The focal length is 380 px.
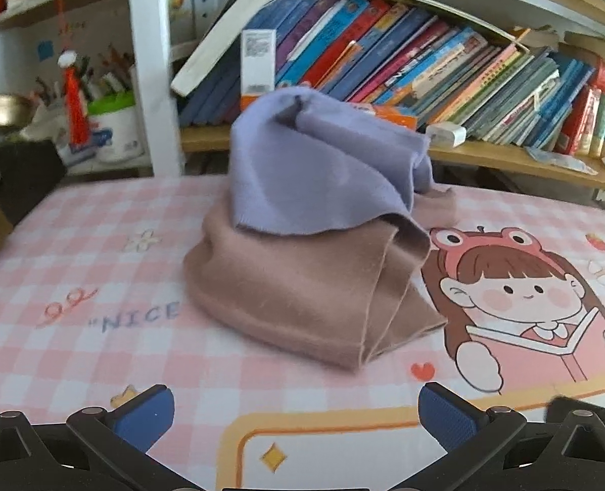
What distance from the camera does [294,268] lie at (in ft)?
0.881

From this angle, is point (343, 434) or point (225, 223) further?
point (225, 223)

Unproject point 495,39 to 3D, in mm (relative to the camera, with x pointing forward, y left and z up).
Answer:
(453, -285, 320)

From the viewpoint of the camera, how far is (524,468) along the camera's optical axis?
5.6 centimetres

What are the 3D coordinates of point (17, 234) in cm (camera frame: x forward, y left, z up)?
(37.0, 35.1, 2.6)

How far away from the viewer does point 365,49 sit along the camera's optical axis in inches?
18.45

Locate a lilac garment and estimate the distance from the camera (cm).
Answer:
(307, 175), 32.3 cm

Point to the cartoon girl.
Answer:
(524, 296)

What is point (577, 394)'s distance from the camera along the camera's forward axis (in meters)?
0.203

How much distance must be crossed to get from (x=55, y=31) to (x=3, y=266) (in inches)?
23.64

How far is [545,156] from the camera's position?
50.6 cm

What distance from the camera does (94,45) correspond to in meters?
0.614

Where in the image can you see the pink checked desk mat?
(44,261)

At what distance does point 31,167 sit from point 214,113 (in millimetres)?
280

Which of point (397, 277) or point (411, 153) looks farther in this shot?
point (411, 153)

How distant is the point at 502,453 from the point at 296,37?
0.516 meters

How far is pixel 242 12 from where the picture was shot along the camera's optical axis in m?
0.380

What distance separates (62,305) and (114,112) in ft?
1.096

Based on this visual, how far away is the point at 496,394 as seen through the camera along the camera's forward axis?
0.687ft

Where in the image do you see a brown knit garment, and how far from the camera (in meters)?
(296,286), 0.254 meters

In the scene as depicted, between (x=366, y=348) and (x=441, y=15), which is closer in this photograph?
(x=366, y=348)
